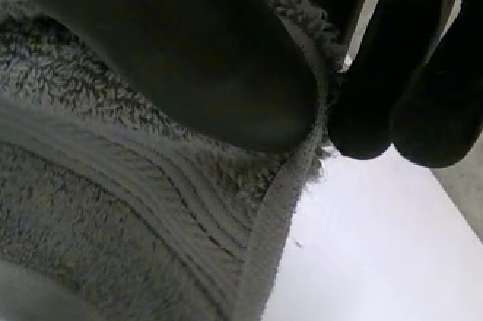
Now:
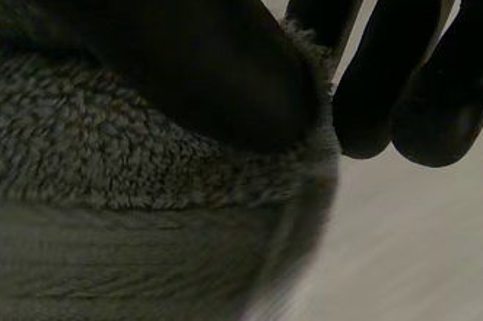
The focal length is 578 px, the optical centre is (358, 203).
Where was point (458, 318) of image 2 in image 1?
out of view
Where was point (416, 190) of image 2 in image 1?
out of view
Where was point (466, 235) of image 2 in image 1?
out of view
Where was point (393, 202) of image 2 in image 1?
out of view
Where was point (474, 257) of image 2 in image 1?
out of view
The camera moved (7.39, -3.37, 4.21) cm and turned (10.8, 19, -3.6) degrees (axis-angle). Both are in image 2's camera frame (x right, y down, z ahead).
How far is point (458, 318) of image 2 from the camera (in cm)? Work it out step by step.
Match in image 1: out of view, so can't triangulate
Estimated depth ≈ 54.9 cm
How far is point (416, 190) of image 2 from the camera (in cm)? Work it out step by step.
Match in image 1: out of view, so can't triangulate
Estimated depth ≈ 55.8 cm
